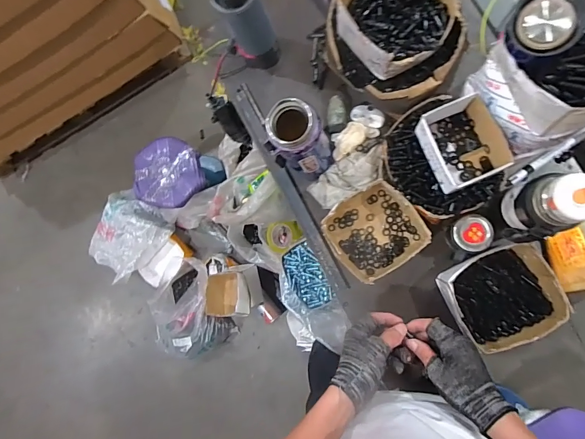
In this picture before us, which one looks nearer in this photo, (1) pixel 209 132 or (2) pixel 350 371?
(2) pixel 350 371

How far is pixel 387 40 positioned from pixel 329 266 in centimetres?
39.1

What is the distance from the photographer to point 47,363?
1.475 metres

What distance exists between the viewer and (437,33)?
0.545m

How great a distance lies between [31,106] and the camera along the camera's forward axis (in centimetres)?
138.2

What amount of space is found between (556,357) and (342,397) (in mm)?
1087

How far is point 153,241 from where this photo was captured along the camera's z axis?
135.5 cm

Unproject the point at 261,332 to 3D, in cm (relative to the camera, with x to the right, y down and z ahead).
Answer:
(-11.2, 41.3, 134.2)

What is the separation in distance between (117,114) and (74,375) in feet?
3.504

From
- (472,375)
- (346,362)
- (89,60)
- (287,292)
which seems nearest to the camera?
(472,375)

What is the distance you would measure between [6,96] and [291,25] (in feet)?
3.799

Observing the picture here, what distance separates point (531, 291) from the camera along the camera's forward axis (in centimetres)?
58.3

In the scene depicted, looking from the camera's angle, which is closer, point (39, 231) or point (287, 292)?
point (287, 292)

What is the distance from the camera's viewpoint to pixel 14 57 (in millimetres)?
1204

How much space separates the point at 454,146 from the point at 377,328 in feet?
0.993

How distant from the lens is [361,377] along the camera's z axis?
477mm

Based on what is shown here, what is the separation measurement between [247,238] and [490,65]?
3.150ft

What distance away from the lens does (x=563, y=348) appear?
3.812 ft

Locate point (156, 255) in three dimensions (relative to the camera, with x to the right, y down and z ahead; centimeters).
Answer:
(-52.9, 14.1, 144.5)

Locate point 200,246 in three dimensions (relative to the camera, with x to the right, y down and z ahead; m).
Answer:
(-0.349, 0.102, 1.400)

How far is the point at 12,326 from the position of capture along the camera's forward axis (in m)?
1.550

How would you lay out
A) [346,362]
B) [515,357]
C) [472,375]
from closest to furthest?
1. [472,375]
2. [346,362]
3. [515,357]

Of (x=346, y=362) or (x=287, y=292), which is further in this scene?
(x=287, y=292)
